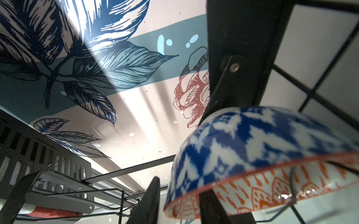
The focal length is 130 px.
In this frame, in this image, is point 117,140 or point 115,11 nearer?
point 115,11

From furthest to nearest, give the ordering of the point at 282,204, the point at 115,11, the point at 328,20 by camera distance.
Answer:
1. the point at 115,11
2. the point at 282,204
3. the point at 328,20

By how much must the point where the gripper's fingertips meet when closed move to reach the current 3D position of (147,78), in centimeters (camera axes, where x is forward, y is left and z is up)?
(15.4, 6.1, 10.9)

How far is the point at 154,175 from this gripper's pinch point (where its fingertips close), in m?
0.519

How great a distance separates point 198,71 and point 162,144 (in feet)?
0.831

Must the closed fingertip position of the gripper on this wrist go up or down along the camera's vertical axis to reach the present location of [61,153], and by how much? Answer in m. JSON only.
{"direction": "down", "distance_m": 0.032}

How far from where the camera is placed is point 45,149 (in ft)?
0.738

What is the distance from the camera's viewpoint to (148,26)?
0.629ft

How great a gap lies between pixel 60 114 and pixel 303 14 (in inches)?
15.31

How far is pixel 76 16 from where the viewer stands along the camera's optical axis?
172 millimetres

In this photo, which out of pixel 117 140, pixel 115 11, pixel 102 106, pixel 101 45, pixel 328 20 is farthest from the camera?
pixel 117 140

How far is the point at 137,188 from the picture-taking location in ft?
2.014

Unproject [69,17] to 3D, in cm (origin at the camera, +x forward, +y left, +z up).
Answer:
(17.1, 14.8, 11.9)

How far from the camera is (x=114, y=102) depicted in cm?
27.5

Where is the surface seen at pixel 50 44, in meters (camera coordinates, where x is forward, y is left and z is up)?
(0.188, 0.192, 0.092)

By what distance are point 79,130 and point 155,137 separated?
0.626 feet

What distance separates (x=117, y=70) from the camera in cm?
23.0

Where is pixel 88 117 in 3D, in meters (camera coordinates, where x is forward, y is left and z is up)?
(0.291, 0.209, -0.015)

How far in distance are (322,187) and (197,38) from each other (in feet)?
0.706

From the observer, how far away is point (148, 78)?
0.249 metres

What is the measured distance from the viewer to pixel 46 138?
0.241m

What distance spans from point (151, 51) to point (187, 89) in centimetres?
10.4

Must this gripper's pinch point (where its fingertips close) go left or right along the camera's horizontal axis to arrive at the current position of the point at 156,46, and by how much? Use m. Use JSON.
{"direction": "left", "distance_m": 0.037}

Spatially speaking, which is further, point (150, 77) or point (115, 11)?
point (150, 77)

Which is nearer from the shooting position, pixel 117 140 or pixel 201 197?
pixel 201 197

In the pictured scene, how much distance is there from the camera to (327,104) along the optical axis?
66 mm

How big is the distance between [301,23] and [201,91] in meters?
0.219
